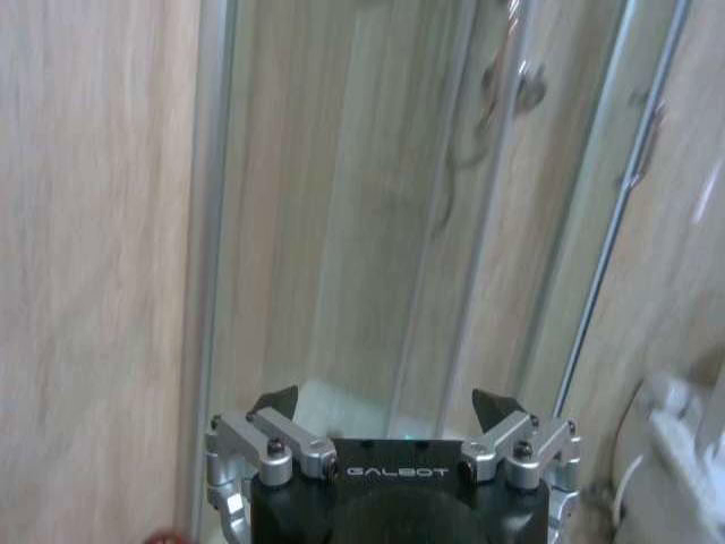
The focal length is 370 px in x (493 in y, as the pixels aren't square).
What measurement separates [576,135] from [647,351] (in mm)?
610

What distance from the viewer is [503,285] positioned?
4.304 feet

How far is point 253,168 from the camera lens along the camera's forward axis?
23.08 inches

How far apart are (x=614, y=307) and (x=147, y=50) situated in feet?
4.603

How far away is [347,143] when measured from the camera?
56.4 centimetres

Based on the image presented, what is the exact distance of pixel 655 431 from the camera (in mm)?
1082

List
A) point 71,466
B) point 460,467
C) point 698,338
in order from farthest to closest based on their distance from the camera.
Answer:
point 698,338 → point 71,466 → point 460,467

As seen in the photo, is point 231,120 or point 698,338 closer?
point 231,120

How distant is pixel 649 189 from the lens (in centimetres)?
119.8

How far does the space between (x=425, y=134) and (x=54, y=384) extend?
0.511 meters

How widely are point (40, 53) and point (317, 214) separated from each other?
34.1cm

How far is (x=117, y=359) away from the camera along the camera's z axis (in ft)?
1.591

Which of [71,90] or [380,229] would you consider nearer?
[71,90]

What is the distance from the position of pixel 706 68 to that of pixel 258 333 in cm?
142.0

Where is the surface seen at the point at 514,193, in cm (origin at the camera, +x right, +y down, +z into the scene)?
(48.8, -21.1, 126.2)

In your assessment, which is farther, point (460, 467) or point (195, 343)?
point (195, 343)

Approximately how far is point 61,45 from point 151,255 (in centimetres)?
21.7

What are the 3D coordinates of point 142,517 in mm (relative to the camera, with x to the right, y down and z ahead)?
(-376, 296, 598)

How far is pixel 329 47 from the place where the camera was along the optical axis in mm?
534

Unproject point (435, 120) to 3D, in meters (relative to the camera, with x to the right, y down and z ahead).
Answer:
(0.092, -0.167, 0.532)

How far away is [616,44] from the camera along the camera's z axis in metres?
1.077

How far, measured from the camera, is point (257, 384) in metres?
0.644

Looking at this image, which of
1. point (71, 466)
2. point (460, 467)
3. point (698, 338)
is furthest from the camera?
point (698, 338)
